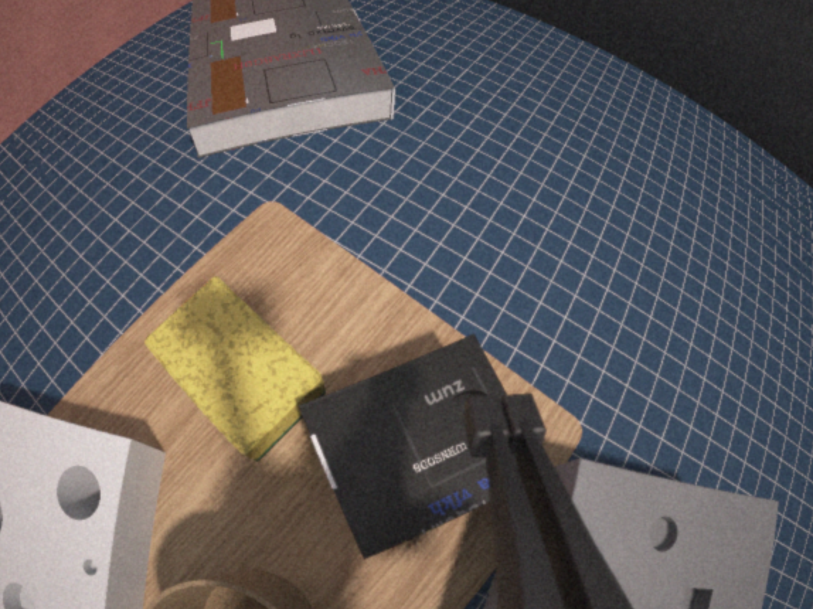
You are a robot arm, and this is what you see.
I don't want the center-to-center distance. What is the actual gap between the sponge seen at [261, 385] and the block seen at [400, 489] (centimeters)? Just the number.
0.7
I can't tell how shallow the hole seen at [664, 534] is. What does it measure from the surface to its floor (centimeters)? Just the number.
0.7
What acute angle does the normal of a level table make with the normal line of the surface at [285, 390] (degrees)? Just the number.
0
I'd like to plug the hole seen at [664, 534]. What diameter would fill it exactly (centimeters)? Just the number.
1.6
